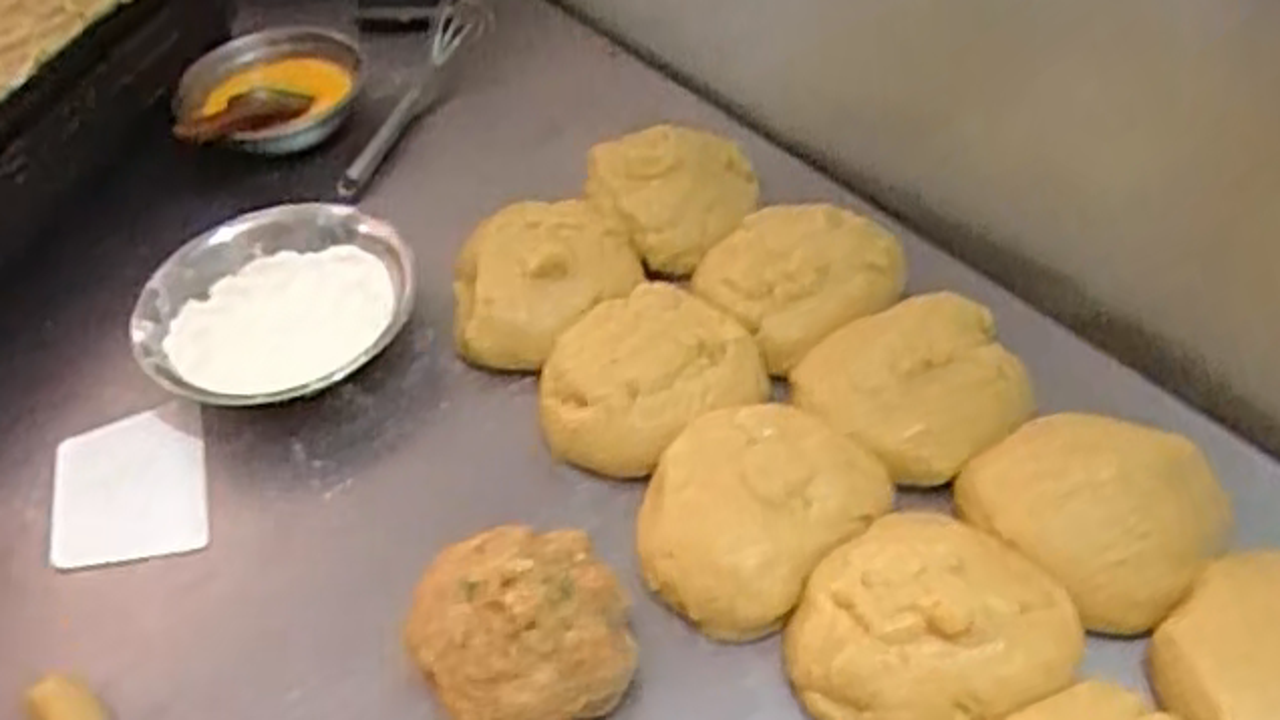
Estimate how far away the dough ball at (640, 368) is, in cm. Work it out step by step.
Edges: (546, 443), (738, 322)
Real size ≈ 15.0 cm
Apparent size = √((738 − 546)² + (443 − 322)²) = 227 px
Focal length ≈ 1140 px
Distance = focal length × real size ÷ apparent size = 1140 × 15.0 ÷ 227 = 75.3 cm
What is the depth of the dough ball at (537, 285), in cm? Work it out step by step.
Edges: (454, 279), (645, 279)
Real size ≈ 13.7 cm
Apparent size = 645 − 454 = 191 px
Distance = focal length × real size ÷ apparent size = 1140 × 13.7 ÷ 191 = 81.8 cm
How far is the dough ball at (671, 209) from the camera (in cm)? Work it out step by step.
Edges: (592, 146), (695, 268)
Real size ≈ 12.1 cm
Apparent size = √((695 − 592)² + (268 − 146)²) = 160 px
Distance = focal length × real size ÷ apparent size = 1140 × 12.1 ÷ 160 = 86.2 cm
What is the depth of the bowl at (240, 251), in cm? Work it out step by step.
Edges: (129, 343), (416, 271)
Real size ≈ 21.2 cm
Apparent size = √((416 − 129)² + (343 − 271)²) = 296 px
Distance = focal length × real size ÷ apparent size = 1140 × 21.2 ÷ 296 = 81.6 cm
